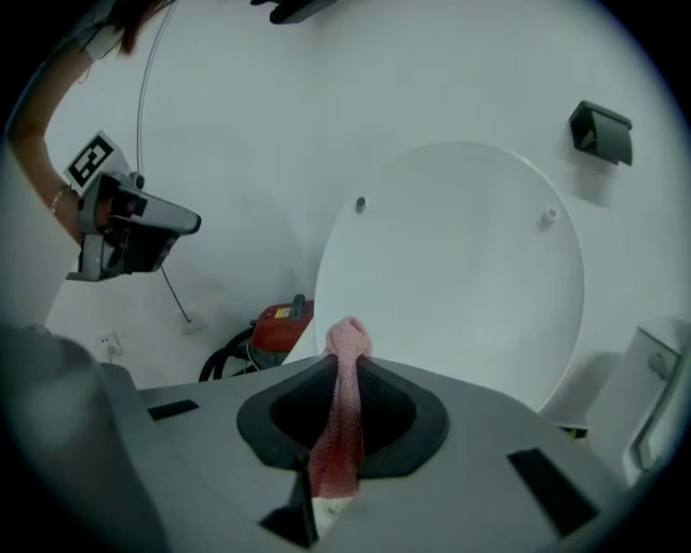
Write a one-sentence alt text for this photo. A fisheye view of a gripper holding a pinkish-red cloth in a white room, with a person's arm and another gripper device at the left.
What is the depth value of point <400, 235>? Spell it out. twenty-three centimetres
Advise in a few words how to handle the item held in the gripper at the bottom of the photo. Grip it firmly; it's soft.
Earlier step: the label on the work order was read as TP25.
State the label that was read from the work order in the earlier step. The work order label was read as TP25.
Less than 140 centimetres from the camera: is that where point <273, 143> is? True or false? true
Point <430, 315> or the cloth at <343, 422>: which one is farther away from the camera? point <430, 315>
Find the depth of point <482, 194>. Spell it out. sixteen centimetres
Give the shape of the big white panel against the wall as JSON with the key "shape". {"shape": "round"}
